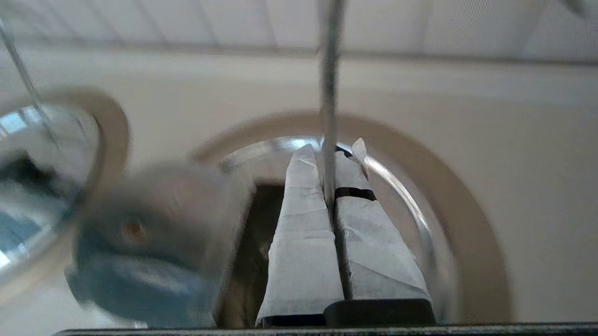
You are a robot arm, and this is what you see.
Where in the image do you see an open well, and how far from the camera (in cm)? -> 466,224, 23.5 cm
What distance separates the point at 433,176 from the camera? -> About 26.0 cm.
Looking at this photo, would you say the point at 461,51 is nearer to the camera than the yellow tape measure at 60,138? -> This photo doesn't show any yellow tape measure.
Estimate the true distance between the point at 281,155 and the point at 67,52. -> Roughly 40.2 cm in a straight line.
